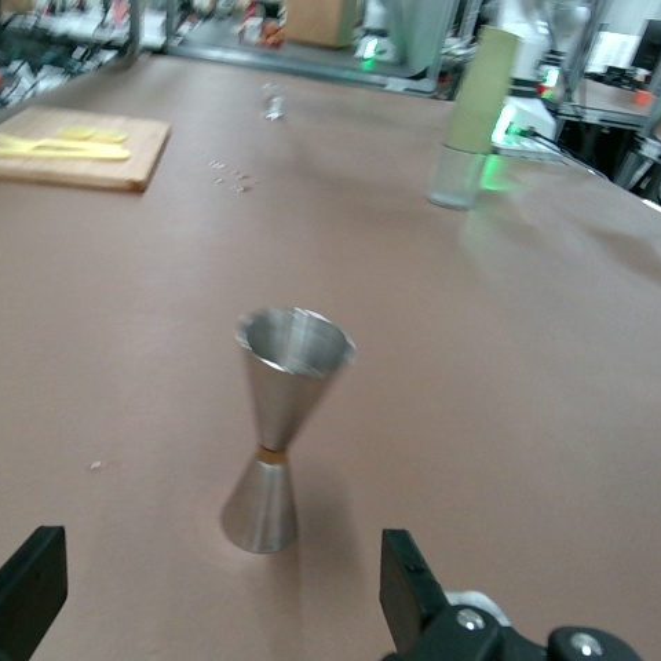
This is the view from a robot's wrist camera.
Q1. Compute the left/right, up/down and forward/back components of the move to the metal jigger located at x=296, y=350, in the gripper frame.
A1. Right by 27 mm, up by 49 mm, forward by 81 mm

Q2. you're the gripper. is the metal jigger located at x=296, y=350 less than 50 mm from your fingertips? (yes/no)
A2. No

